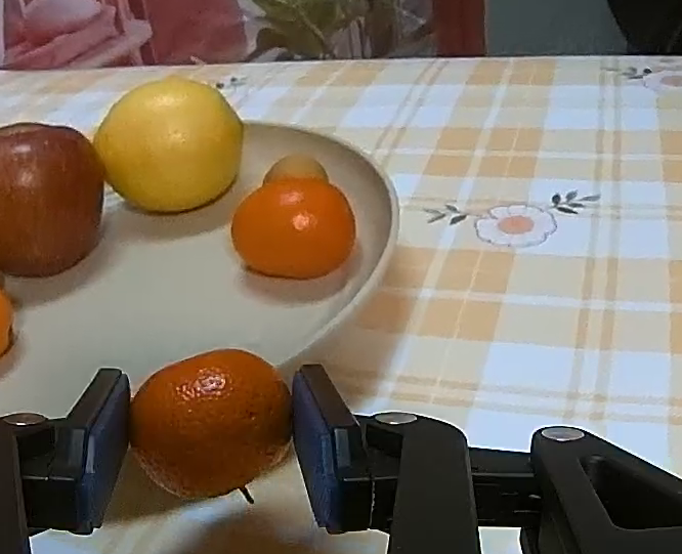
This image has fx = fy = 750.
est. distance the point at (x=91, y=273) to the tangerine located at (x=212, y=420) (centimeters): 17.8
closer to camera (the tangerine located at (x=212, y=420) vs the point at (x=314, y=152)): tangerine located at (x=212, y=420)
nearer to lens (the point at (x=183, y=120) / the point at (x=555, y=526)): point at (x=555, y=526)
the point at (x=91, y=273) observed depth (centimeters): 29.0
